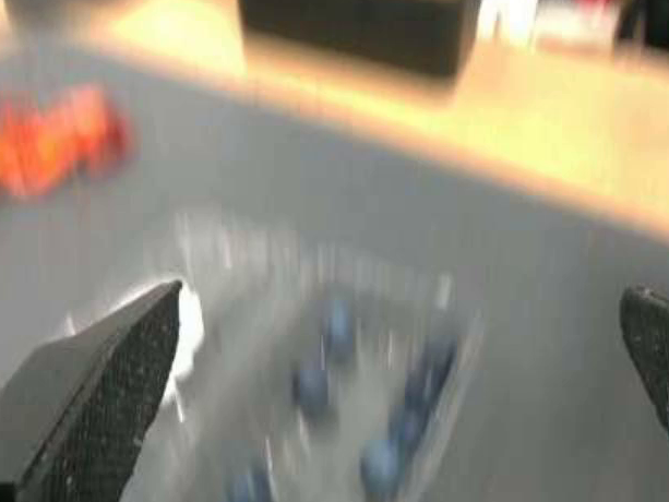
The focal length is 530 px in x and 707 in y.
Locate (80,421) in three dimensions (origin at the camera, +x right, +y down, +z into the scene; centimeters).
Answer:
(-3.8, 1.9, 8.0)

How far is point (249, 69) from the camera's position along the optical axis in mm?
536

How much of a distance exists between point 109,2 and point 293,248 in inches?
17.46

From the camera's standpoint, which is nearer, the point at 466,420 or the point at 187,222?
the point at 466,420

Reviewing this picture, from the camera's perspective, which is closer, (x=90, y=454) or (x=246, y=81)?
(x=90, y=454)

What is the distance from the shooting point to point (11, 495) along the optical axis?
2.62 inches

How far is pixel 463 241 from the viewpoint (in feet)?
1.18

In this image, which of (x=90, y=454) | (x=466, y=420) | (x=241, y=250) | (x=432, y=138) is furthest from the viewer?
(x=432, y=138)

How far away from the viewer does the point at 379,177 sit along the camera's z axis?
0.41 metres

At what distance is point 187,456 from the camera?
264 mm

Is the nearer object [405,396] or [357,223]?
[405,396]

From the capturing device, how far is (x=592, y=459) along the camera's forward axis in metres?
0.25

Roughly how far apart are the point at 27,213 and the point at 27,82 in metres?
0.18

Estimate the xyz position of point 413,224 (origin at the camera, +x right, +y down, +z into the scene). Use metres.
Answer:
(0.056, -0.013, 0.373)

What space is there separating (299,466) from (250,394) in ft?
0.15

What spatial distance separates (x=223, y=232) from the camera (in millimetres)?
372

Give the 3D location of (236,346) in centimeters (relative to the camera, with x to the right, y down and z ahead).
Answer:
(-5.6, 4.2, 30.7)

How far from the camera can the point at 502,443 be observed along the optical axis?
0.26m

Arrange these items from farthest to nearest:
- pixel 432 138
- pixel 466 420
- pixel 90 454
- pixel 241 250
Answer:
pixel 432 138 > pixel 241 250 > pixel 466 420 > pixel 90 454

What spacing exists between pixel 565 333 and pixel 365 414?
127mm

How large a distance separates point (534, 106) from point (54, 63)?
47.1cm

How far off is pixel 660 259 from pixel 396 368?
0.19 meters

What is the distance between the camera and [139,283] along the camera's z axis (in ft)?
1.13
